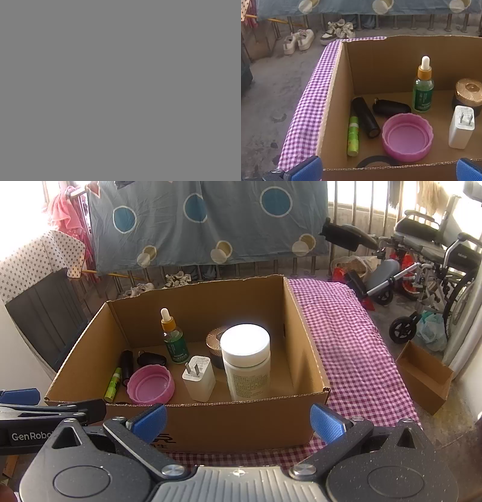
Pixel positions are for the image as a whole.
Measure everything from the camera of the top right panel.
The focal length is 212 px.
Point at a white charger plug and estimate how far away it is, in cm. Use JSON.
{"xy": [461, 131], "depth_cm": 27.9}
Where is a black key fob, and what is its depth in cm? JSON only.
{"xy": [391, 107], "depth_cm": 34.8}
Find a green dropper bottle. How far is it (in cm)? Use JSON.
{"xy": [423, 90], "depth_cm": 32.6}
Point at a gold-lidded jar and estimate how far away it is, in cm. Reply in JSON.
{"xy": [471, 95], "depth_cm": 32.1}
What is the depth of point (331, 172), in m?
0.166
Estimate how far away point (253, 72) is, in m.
1.269
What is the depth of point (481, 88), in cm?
33.0
